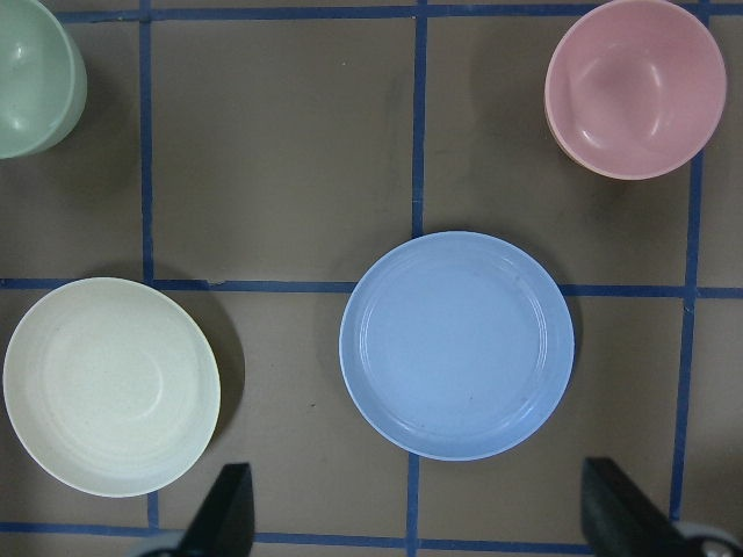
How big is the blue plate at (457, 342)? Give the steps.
Real size ≈ 20.2 cm
Edge pixels: (339, 346), (572, 346)
Size in pixels = 572 - 339 = 233 px
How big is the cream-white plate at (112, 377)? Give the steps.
Real size ≈ 19.9 cm
Edge pixels: (32, 307), (190, 466)
Size in pixels = sqrt((190 - 32)^2 + (466 - 307)^2) = 224 px
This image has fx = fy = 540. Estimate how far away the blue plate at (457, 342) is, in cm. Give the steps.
Depth = focal length * real size / size in pixels = 540 * 20.2 / 233 = 46.8 cm
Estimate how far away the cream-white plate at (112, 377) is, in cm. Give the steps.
Depth = focal length * real size / size in pixels = 540 * 19.9 / 224 = 48.0 cm
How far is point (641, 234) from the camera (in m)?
0.475
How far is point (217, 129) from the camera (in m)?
0.486
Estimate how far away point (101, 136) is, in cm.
49.1
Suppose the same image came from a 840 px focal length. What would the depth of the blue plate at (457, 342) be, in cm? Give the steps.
Depth = focal length * real size / size in pixels = 840 * 20.2 / 233 = 72.8 cm
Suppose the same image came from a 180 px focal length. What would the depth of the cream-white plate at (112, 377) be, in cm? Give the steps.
Depth = focal length * real size / size in pixels = 180 * 19.9 / 224 = 16.0 cm
